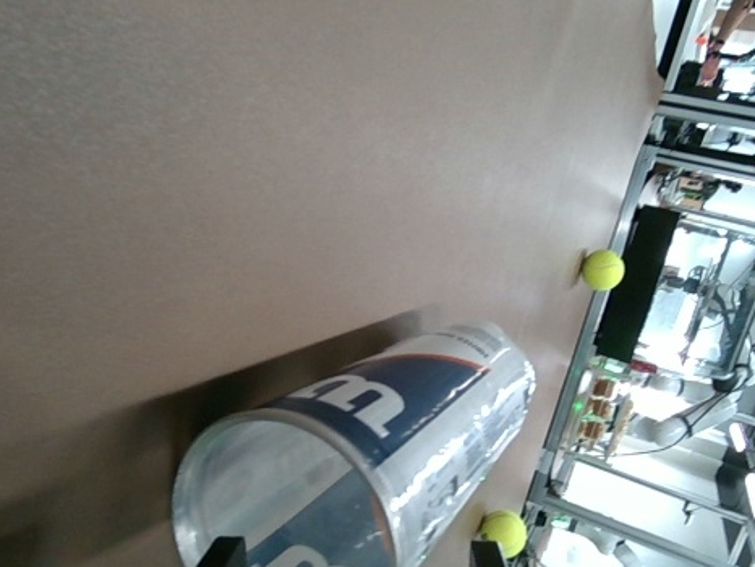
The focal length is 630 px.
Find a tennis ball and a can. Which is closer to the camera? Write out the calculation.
Tennis ball: at (506, 527), depth ≈ 89.7 cm
Can: at (339, 478), depth ≈ 20.7 cm
Depths: 20.7 < 89.7
Closer to the camera: can
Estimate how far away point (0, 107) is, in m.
0.110
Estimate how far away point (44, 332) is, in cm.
13.3
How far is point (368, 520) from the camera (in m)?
0.206
